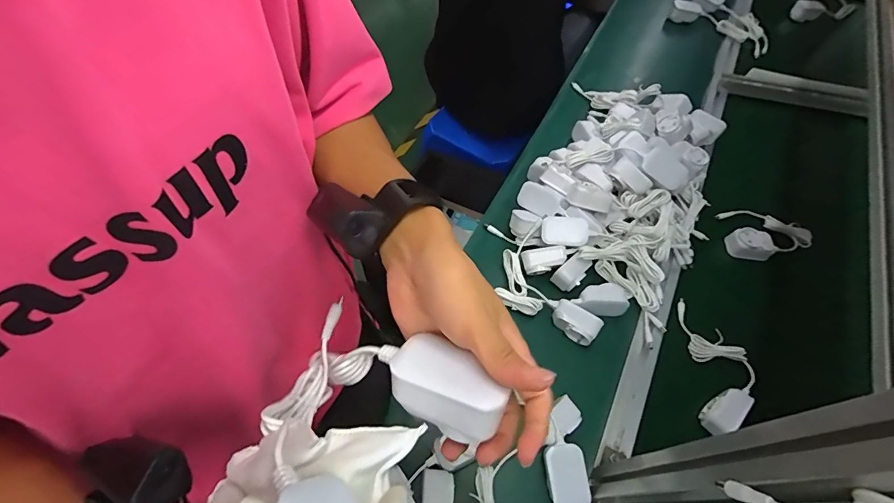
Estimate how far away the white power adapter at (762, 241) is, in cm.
75.5
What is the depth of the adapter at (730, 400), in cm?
62.1
